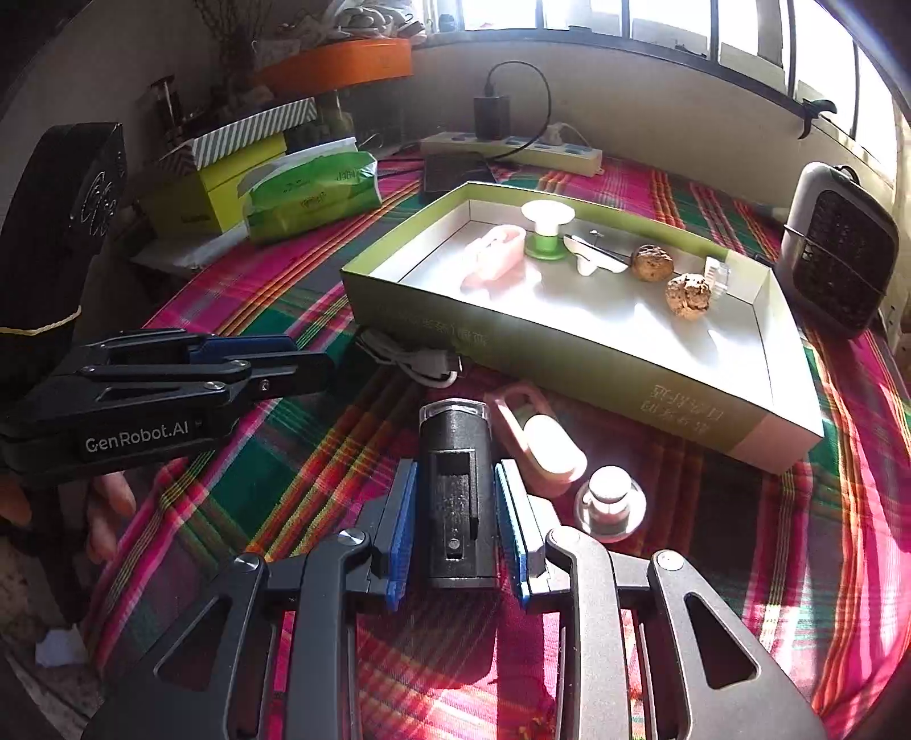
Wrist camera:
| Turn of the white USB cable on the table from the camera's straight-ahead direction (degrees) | 60° |
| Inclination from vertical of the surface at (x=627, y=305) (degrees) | 89° |
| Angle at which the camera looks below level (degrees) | 49° |
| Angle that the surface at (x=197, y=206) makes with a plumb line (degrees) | 1° |
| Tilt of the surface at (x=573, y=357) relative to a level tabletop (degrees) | 90° |
